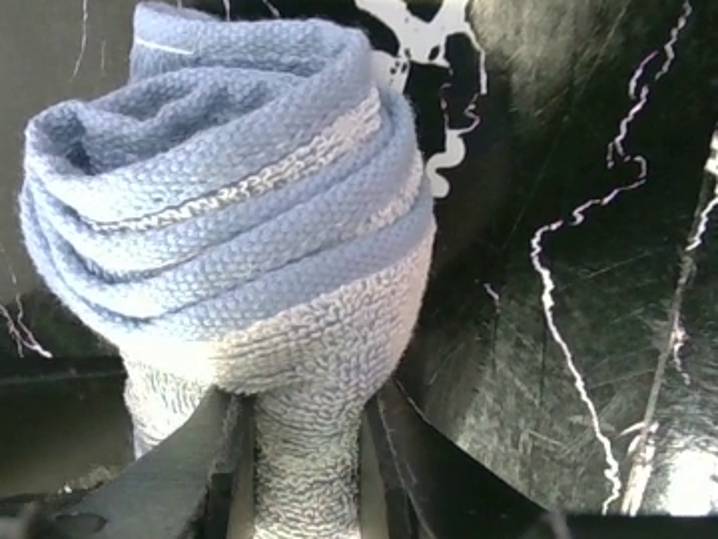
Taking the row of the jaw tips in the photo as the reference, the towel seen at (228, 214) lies above it.
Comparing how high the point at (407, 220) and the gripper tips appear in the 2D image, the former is higher.
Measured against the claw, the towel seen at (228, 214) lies left.
